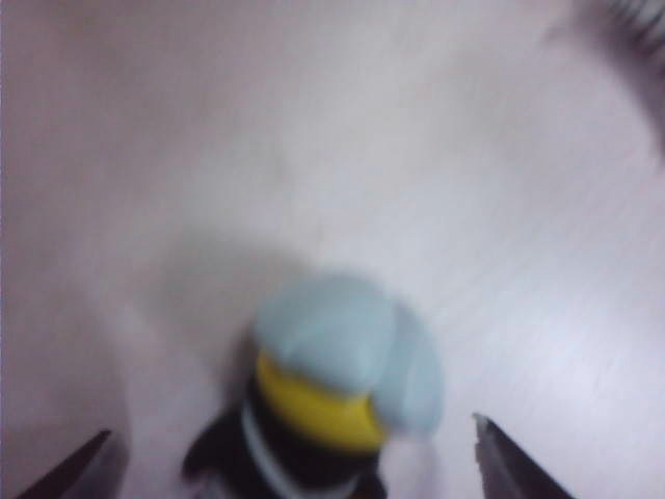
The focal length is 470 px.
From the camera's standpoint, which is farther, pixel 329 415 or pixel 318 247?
pixel 318 247

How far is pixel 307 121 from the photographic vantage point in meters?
0.115

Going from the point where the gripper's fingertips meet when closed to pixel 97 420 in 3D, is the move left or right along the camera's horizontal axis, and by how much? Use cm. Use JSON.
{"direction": "left", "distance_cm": 4.6}

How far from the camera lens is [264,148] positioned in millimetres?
114

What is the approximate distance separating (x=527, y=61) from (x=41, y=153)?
0.397 feet

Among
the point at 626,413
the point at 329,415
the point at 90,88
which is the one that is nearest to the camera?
the point at 329,415

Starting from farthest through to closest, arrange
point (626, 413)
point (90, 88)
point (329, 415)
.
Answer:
point (626, 413) > point (90, 88) > point (329, 415)

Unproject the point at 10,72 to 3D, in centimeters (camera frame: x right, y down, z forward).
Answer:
(-7.3, -4.0, 10.4)

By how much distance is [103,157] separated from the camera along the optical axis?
10.8cm

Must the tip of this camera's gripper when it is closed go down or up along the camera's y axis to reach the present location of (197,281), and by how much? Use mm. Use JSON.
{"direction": "up", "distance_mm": 31}

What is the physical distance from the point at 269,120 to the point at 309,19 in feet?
0.088

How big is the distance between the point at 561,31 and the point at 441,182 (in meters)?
0.053

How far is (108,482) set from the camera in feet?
0.293

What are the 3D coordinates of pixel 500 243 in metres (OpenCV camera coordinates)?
(0.042, -0.002, 0.124)

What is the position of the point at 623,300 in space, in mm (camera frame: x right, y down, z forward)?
(77, 14, 129)

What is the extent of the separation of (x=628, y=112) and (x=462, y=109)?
0.158 feet

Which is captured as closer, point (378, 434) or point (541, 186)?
point (378, 434)

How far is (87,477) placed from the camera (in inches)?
3.23

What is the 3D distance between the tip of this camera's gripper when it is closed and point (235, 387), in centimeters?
2.4

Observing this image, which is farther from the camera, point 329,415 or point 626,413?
point 626,413

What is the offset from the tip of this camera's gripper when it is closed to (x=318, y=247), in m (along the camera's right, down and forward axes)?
(0.004, -0.039, 0.021)

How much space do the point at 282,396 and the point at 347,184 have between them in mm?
54

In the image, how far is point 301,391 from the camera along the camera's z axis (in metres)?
0.087

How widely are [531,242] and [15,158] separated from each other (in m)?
0.125

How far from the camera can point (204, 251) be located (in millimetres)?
111

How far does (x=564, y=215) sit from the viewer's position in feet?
0.416

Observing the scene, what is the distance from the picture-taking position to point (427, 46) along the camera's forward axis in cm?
12.1
